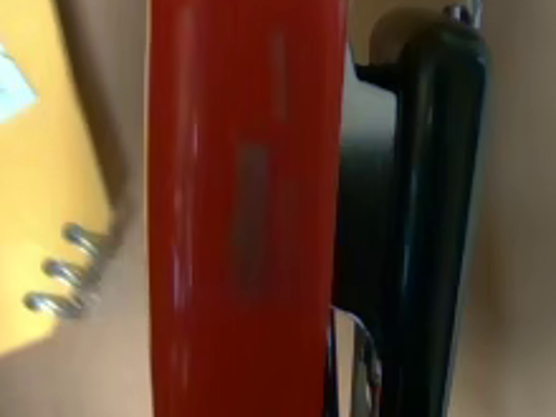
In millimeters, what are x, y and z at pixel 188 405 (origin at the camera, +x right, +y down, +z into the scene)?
(-8, 17, 71)

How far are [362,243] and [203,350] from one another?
0.059 feet

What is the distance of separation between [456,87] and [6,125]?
0.386 ft

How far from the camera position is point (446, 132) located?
7.3cm

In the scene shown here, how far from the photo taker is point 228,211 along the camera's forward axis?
0.066 metres

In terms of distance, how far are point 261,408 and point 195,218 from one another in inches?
0.70

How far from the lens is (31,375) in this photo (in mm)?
201

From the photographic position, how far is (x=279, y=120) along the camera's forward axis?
0.065 m

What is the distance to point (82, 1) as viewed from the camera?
17.5cm

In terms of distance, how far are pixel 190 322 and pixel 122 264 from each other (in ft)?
0.457

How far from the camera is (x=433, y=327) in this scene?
7.8 centimetres

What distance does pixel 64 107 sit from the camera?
172 mm

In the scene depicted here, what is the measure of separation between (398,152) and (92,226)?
0.403 ft

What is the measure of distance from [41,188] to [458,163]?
121 millimetres

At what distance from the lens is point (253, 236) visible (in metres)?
0.066

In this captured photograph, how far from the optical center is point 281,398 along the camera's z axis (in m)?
0.071

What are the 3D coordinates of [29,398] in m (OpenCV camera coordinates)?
(-0.062, 0.047, 0.203)

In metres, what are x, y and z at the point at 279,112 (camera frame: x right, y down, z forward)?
(0.000, -0.008, 0.065)
